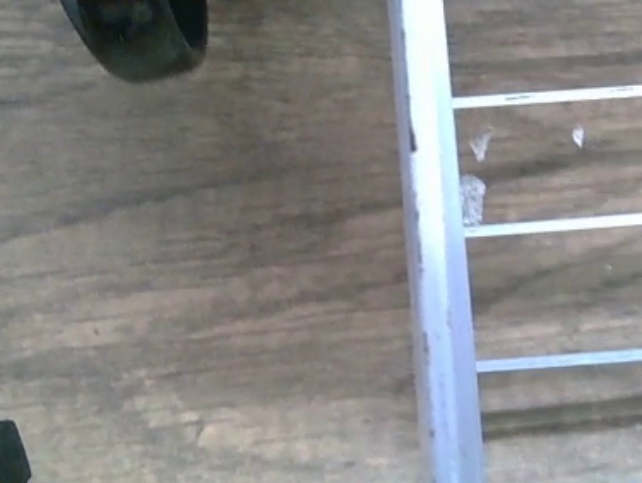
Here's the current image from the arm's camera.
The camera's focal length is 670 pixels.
**Question:** need distance pixel (177, 45) to pixel (368, 12)
In cm, please. Tell me briefly.
**Answer:** It's about 7.6 cm.

**Question:** Need depth of pixel (17, 379) from the camera. In cm, please. Tell me briefly.
**Answer:** Approximately 17.1 cm.

**Question:** Tell which is farther away: pixel (177, 45) or pixel (267, 161). Tell me briefly.
**Answer:** Pixel (267, 161), I'd say.

**Question:** Need depth of pixel (524, 213) from the camera. In cm, please. Tell me briefly.
**Answer:** 16.7 cm.

**Question:** Along the viewing direction, how far away is pixel (45, 108), in cm? Tell me briefly.
**Answer:** Approximately 17.1 cm.

**Question:** Using depth, how far is pixel (267, 161) from pixel (524, 213), in cm? Tell me briefly.
**Answer:** Somewhere around 6.6 cm.

**Question:** please estimate depth for pixel (368, 12)
In cm, please. Tell me briefly.
**Answer:** It's about 16.8 cm away.

